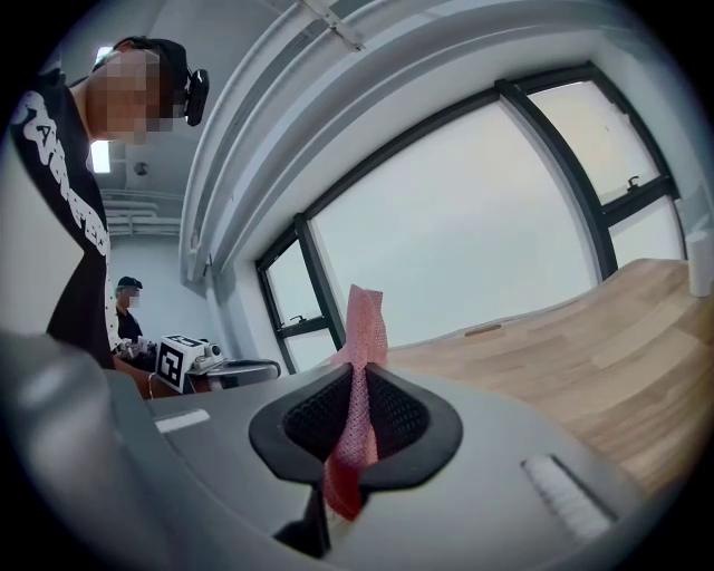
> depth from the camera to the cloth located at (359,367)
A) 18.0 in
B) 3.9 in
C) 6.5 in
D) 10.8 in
B) 3.9 in
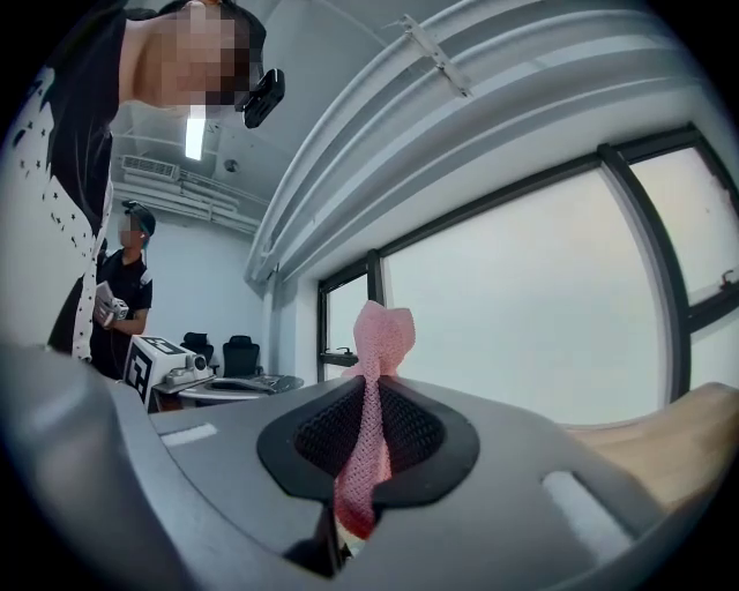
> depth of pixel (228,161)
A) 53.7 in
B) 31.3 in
A) 53.7 in
